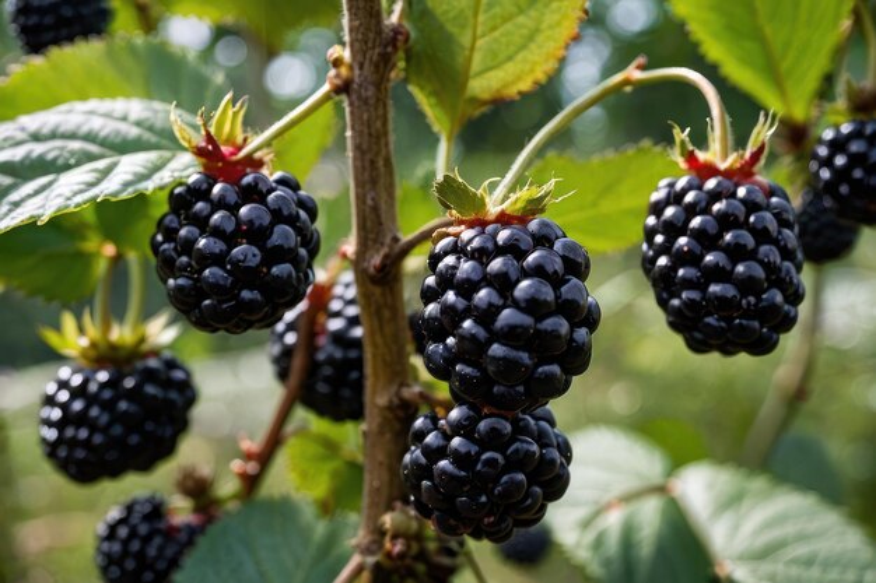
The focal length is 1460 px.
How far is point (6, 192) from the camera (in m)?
0.187
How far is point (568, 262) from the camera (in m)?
0.172
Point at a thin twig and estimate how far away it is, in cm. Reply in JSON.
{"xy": [286, 401], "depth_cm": 22.3}
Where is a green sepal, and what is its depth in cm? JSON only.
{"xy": [111, 340], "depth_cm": 24.0}
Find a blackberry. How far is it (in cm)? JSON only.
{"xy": [508, 313], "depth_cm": 16.8}
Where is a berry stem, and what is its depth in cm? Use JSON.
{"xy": [610, 90], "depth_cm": 19.7}
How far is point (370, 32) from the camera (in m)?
0.187
